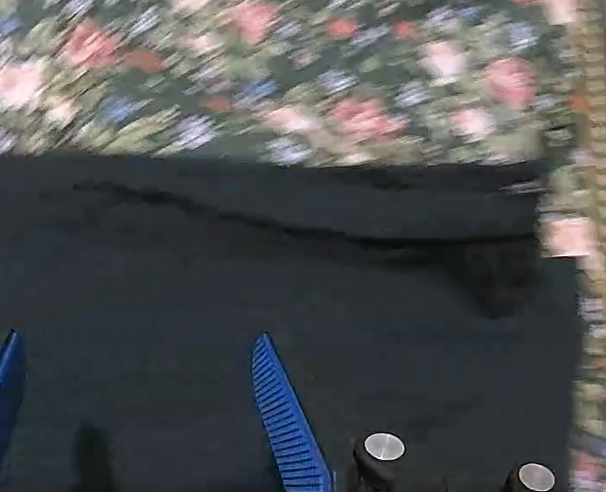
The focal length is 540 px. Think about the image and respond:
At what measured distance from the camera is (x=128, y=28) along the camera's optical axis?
0.451 m

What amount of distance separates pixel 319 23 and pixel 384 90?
96 mm

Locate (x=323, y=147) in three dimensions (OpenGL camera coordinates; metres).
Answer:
(0.016, 0.068, -0.375)

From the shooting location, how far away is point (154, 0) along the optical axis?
473 mm

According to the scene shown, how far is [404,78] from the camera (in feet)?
1.576

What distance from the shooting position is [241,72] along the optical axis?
0.454 m

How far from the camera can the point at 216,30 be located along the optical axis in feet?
1.553

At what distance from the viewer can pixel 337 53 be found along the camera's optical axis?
48.3 cm

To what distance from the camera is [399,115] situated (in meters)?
0.461

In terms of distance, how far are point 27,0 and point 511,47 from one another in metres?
0.489

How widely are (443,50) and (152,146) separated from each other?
320mm

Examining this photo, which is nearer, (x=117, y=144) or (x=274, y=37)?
(x=117, y=144)

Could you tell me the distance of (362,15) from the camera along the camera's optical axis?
0.492m

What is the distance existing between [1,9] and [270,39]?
0.268 meters

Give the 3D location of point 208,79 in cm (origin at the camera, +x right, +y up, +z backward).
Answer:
(-7.6, 14.1, -43.7)

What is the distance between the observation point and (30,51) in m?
0.427

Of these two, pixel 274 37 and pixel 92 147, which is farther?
pixel 274 37

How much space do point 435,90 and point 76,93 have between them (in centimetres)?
32.5

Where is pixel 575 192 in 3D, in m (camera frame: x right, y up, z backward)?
(0.259, 0.042, -0.453)

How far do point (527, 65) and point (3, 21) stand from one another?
52.1cm
